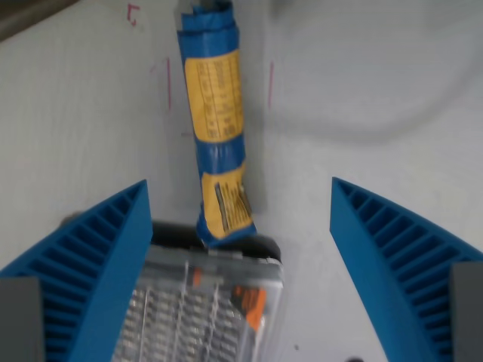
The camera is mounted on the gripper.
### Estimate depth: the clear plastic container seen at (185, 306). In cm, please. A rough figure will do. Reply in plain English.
The depth at the clear plastic container seen at (185, 306) is 34 cm.

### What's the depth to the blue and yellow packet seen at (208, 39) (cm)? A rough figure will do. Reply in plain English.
Measured from the camera, the blue and yellow packet seen at (208, 39) is 25 cm away.

